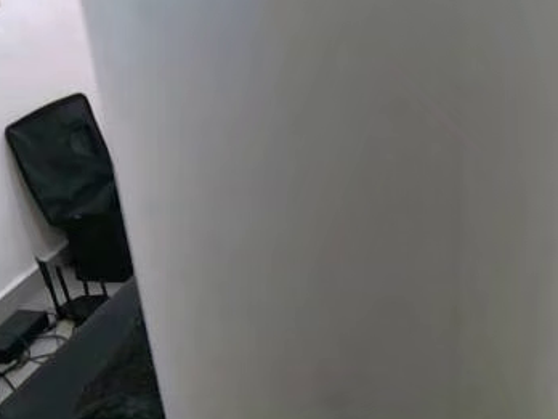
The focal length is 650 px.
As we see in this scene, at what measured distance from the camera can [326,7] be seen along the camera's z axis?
5.0 cm

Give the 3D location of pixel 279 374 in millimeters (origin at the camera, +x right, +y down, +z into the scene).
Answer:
(0, 16, 61)

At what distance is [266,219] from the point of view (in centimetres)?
5.7

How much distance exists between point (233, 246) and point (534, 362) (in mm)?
30

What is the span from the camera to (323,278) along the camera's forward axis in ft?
0.189

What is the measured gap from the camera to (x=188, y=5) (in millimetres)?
52

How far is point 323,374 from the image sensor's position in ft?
0.199

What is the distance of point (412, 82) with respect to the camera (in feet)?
0.167

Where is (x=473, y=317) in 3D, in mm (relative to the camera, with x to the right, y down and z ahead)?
(18, 10, 58)

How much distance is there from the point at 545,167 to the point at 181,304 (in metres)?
0.036

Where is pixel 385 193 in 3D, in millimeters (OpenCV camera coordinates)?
(9, -1, 54)

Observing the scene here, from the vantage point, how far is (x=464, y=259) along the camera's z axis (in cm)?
5.6

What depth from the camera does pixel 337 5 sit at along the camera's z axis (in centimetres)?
4.9

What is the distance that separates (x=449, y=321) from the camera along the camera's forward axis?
0.190ft
